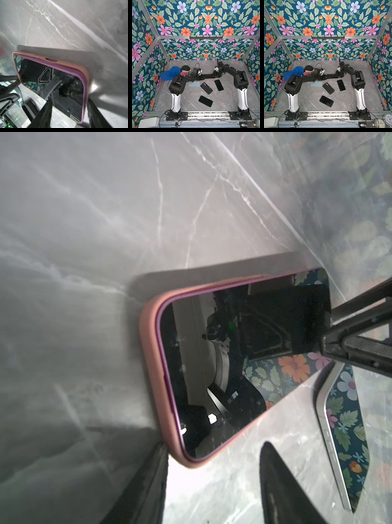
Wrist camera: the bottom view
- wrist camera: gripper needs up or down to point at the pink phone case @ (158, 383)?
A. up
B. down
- A
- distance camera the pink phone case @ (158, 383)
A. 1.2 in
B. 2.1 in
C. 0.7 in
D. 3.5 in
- D
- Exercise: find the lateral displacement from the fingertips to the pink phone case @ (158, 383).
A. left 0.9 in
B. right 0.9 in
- A
